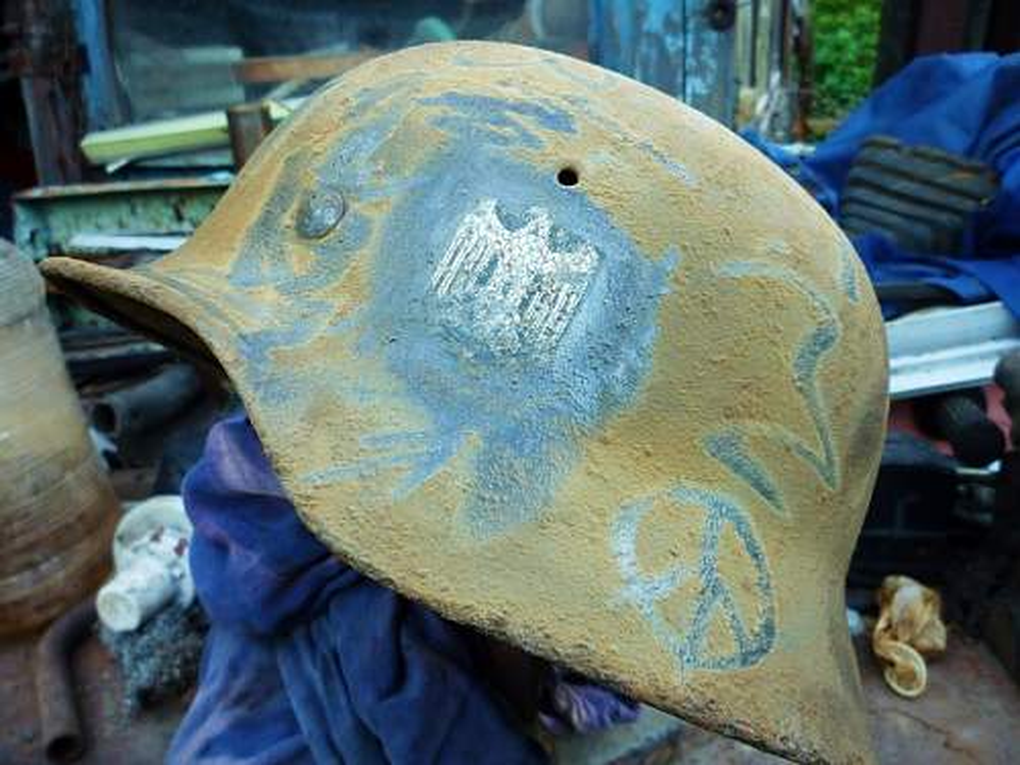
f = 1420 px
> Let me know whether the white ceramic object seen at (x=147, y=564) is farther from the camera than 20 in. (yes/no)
Yes.
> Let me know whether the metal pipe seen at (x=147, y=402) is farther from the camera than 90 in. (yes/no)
No.
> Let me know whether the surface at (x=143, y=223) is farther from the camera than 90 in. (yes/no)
No.
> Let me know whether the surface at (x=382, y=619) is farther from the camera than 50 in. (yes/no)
No.
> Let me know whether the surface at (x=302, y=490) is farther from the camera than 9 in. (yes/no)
Yes.
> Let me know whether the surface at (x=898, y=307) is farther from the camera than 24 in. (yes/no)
Yes.
